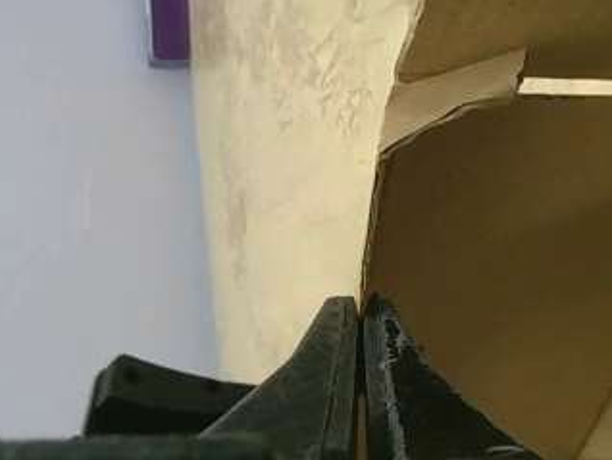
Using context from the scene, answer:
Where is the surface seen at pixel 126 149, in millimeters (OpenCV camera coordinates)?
(-194, -88, 841)

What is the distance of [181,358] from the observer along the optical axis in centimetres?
81.7

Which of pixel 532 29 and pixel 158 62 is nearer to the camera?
pixel 532 29

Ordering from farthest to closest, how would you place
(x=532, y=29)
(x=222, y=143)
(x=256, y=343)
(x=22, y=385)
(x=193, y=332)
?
(x=193, y=332), (x=22, y=385), (x=222, y=143), (x=256, y=343), (x=532, y=29)

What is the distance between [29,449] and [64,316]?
79.5 centimetres

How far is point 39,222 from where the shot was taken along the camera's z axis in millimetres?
803

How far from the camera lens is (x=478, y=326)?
0.163 meters

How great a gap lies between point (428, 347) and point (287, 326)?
37.8cm

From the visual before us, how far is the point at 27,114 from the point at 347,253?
0.529 m

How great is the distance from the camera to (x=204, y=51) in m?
0.764

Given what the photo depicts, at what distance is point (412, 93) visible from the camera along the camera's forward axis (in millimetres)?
118

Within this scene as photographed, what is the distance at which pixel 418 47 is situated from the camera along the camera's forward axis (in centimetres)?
11.4

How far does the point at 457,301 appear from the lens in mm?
155

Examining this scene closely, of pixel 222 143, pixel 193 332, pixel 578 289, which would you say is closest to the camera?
pixel 578 289

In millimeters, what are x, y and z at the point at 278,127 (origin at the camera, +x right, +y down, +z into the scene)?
(-18, -71, 528)

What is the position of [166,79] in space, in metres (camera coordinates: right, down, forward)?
(-0.155, -0.169, 0.866)

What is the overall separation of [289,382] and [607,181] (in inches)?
3.22

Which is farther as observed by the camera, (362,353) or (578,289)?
(578,289)

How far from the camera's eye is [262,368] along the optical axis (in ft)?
2.010

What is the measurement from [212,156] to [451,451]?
69.0 cm

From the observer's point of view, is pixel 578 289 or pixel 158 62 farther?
pixel 158 62

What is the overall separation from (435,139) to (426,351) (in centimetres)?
5.5

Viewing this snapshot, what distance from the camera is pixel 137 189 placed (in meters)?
0.836
